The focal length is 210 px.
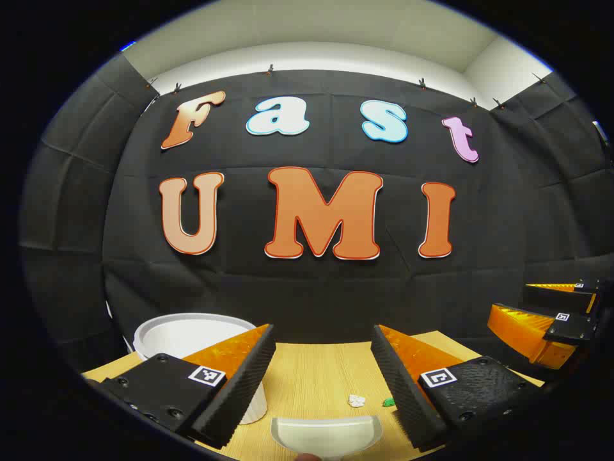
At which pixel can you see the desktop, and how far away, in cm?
(317, 378), 35.2 cm

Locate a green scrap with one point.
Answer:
(388, 402)

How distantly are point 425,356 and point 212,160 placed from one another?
683 mm

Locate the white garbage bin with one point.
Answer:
[189,333]

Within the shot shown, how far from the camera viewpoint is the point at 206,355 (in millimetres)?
79

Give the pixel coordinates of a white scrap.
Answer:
[356,401]

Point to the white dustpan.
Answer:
(327, 435)

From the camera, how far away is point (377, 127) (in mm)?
551

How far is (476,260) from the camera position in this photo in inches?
20.18

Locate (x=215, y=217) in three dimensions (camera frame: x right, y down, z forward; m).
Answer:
(-0.259, -0.042, 0.532)

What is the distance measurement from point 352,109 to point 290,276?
629 millimetres

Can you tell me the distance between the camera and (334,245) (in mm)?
521

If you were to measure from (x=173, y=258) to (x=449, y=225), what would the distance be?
880 millimetres

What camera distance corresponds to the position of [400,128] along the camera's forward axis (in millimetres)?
548

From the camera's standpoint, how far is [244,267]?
0.528m

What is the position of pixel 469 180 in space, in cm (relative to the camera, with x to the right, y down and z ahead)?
(57.6, -20.7, 53.1)

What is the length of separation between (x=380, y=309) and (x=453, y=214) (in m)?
0.417

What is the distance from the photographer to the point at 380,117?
0.553 m

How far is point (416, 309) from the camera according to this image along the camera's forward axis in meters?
0.523
